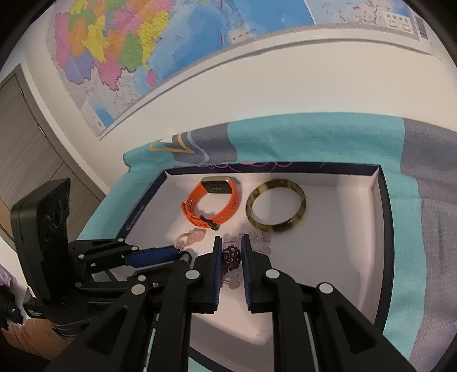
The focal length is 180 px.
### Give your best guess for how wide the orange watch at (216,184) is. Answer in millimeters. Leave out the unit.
65

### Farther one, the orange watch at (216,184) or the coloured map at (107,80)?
coloured map

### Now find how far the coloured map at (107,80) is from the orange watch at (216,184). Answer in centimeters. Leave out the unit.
39.9

